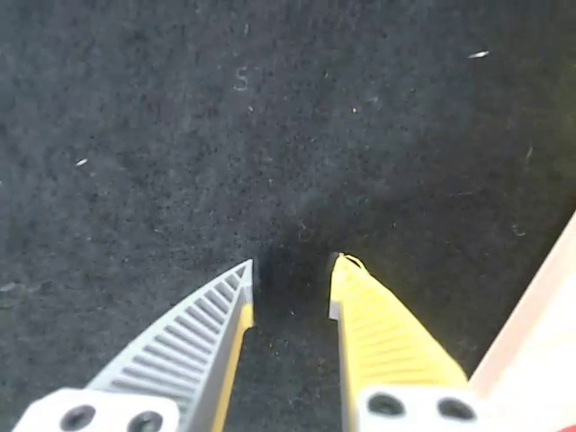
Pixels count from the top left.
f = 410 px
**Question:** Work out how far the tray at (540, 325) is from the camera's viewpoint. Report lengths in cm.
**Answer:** 13.0

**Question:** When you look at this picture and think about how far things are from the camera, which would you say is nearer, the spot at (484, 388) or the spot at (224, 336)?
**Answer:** spot at (224, 336)

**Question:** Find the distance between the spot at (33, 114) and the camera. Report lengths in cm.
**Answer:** 11.9

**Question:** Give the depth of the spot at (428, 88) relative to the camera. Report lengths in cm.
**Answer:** 11.4

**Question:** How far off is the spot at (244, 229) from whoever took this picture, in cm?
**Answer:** 12.7

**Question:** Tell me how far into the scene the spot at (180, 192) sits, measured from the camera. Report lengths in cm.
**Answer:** 12.4

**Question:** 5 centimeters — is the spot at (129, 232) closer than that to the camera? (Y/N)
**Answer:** N

